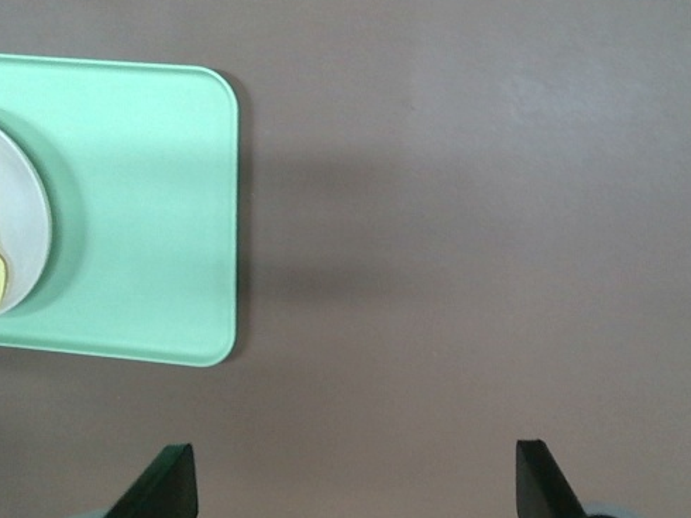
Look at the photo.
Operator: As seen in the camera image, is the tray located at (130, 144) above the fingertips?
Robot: yes
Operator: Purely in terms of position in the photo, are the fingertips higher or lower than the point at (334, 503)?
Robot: higher
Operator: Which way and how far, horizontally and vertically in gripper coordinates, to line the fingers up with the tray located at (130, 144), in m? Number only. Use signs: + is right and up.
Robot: -0.21, 0.12
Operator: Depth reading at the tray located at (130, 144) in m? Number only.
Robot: 0.47
